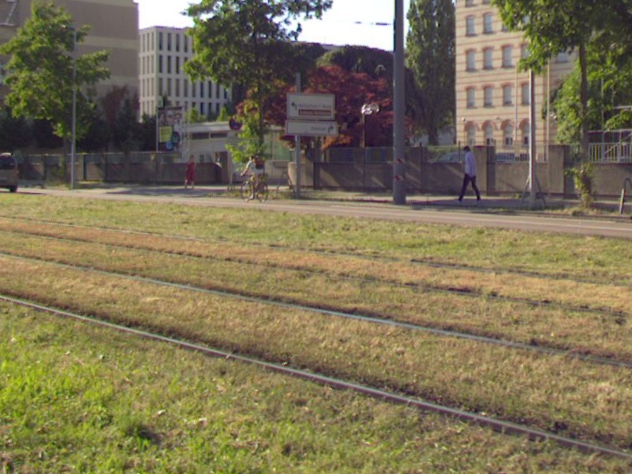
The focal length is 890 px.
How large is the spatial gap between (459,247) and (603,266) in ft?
8.90

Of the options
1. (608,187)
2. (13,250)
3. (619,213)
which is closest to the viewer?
(13,250)

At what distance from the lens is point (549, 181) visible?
2945 centimetres

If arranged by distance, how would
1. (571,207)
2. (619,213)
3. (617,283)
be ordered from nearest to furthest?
(617,283) → (619,213) → (571,207)

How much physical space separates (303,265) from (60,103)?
41.8 meters

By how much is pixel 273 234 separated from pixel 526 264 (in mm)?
6318

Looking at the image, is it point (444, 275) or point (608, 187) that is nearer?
point (444, 275)

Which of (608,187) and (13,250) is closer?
(13,250)

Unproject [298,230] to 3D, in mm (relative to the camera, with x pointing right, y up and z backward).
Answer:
(-314, 136, -17390)

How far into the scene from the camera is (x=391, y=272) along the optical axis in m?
10.0

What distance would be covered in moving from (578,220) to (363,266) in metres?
13.8

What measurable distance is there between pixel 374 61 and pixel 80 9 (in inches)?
1468

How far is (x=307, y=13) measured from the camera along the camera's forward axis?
35148 mm

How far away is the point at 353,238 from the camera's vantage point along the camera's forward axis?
49.6ft

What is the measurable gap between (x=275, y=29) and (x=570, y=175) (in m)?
13.2

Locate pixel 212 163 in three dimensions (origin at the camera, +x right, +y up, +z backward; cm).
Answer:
(-610, 431, -5350)

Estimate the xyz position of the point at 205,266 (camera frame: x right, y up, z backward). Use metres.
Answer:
(-1.30, -0.32, -10.94)

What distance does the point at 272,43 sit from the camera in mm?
36009

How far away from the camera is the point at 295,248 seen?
1347 cm

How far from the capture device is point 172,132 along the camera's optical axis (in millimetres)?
52088

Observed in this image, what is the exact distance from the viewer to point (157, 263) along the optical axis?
11.3 m

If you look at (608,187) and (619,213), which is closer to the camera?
(619,213)

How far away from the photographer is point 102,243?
14.1 metres
